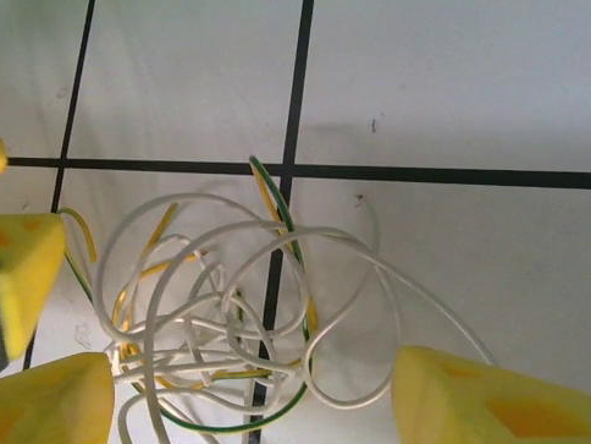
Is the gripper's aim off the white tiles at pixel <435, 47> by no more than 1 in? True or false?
False
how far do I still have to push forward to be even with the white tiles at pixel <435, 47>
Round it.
0.07 m
